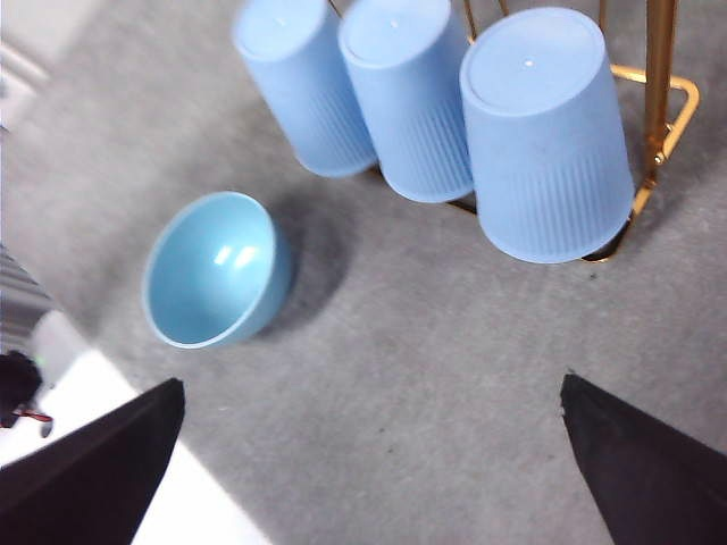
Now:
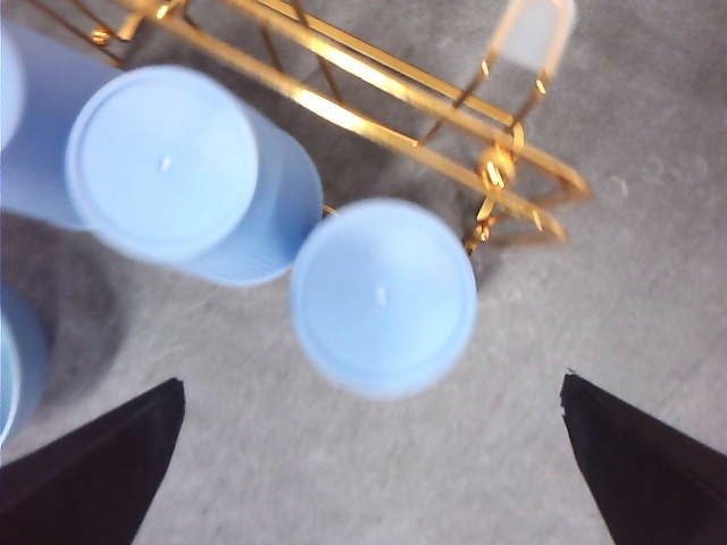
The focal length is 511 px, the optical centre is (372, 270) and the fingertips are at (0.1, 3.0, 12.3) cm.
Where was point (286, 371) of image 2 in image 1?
[466, 304]
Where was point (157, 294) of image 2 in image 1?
[371, 245]
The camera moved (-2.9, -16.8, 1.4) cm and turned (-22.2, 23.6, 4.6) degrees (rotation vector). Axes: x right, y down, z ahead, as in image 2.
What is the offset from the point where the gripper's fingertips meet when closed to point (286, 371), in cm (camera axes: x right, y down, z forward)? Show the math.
In image 1: (466, 304)
Lens distortion: small
Without the rotation = (466, 304) rotated by (22.2, -23.6, -4.6) degrees = (243, 97)
Shift in y = 97 − 371 = -274 px
Pixels from centre = 97 − 270 = -173 px
Depth = (focal length × move down − pixels from centre × move ahead) / shift = (511 × (-16.8) − (-173) × 1.4) / (-274) = (-8584.8 − (-242.2)) / (-274) = -8342.6 / (-274) = 30.4 cm
Right of the camera = (x − centre x) × depth / focal length = (286 − 372) × 30.4 / 511 = -5.1 cm
Down from the camera = (y − centre y) × depth / focal length = (371 − 270) × 30.4 / 511 = 6.0 cm
Offset = (right, down, depth) − fingertips = (-5.1, 6.0, 30.4) − (0.1, 3.0, 12.3) = (-5.2, 3.0, 18.1) cm
Would closing now pinch that exact spot? no
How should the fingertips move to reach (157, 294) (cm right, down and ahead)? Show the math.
In image 1: (371, 245)
Lens distortion: small
Without the rotation = (371, 245) rotated by (22.2, -23.6, -4.6) degrees = (120, 25)
Shift in y = 25 − 294 = -269 px
Pixels from centre = 25 − 270 = -245 px
Depth = (focal length × move down − pixels from centre × move ahead) / shift = (511 × (-16.8) − (-245) × 1.4) / (-269) = (-8584.8 − (-343)) / (-269) = -8241.8 / (-269) = 30.6 cm
Right of the camera = (x − centre x) × depth / focal length = (157 − 372) × 30.6 / 511 = -12.9 cm
Down from the camera = (y − centre y) × depth / focal length = (294 − 270) × 30.6 / 511 = 1.4 cm
Offset = (right, down, depth) − fingertips = (-12.9, 1.4, 30.6) − (0.1, 3.0, 12.3) = (-13.0, -1.6, 18.3) cm
Would closing now pinch that exact spot? no
